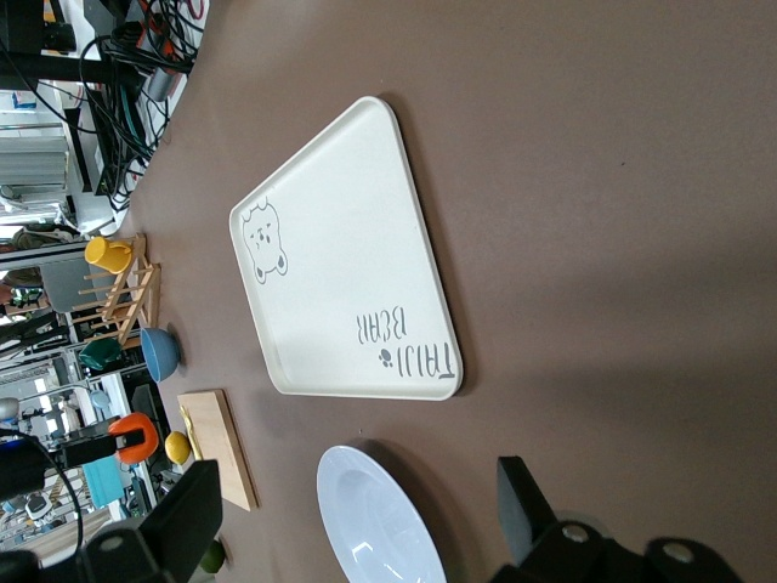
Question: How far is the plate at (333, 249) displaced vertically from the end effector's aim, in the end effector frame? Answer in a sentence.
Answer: The up/down move of the end effector in its own frame that lines it up with the plate at (333, 249) is 2.6 in up.

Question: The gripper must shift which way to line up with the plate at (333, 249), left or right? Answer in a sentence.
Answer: To grasp the plate at (333, 249), the jaws have to slide left.

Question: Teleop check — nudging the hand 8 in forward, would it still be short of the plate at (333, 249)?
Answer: yes

